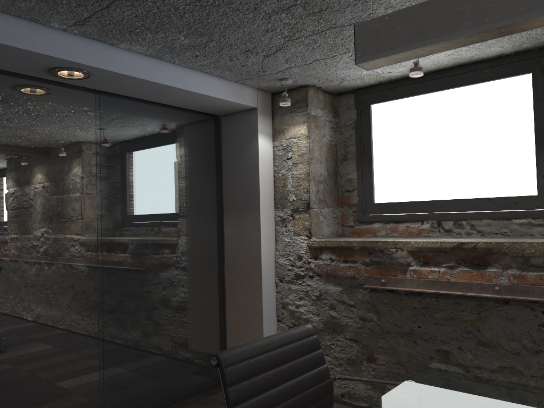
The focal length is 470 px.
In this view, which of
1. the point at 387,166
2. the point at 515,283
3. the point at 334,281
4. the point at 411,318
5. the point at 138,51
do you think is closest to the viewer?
the point at 515,283

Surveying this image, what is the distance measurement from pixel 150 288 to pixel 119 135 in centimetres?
100

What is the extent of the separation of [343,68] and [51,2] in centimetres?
168

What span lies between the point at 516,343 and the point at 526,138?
1.17 meters

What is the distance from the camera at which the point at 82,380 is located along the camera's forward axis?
270cm

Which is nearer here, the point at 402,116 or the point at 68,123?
the point at 68,123

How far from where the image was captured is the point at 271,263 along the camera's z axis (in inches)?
133

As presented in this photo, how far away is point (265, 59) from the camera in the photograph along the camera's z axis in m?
2.76

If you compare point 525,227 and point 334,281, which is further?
point 334,281

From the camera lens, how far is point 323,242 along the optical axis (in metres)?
3.14

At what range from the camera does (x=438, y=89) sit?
10.0 feet

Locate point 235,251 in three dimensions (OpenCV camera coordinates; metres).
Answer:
(-0.27, 0.35, 3.48)

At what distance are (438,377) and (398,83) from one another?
7.43 feet

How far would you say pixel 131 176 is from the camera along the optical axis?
9.75 feet

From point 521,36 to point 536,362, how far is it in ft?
5.53

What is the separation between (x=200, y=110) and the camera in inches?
133

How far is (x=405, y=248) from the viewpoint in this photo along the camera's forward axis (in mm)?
2770

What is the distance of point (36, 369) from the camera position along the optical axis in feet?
8.23

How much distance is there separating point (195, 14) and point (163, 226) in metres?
1.48

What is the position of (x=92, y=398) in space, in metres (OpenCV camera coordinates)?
(-1.04, 1.13, 2.74)

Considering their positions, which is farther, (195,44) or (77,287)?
(77,287)

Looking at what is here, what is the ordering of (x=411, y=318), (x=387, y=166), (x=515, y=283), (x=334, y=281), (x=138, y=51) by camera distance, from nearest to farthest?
(x=515, y=283), (x=138, y=51), (x=411, y=318), (x=334, y=281), (x=387, y=166)

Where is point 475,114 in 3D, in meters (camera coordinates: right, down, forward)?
(1.26, -0.56, 2.93)
